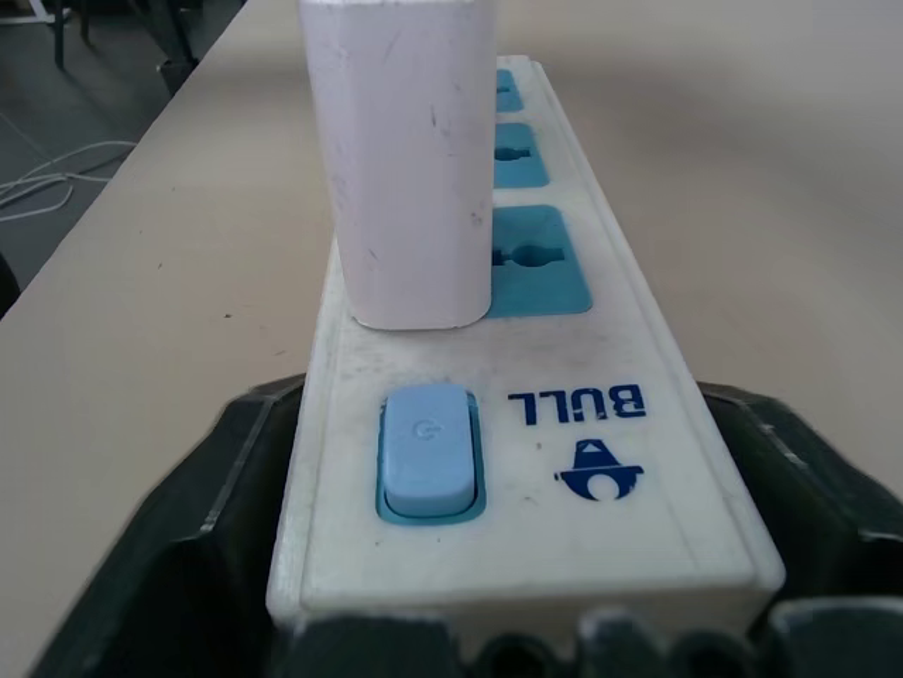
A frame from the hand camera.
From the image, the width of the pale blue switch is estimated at 1.1 centimetres.
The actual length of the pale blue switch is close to 1.7 centimetres.
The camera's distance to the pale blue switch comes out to 6.7 centimetres.
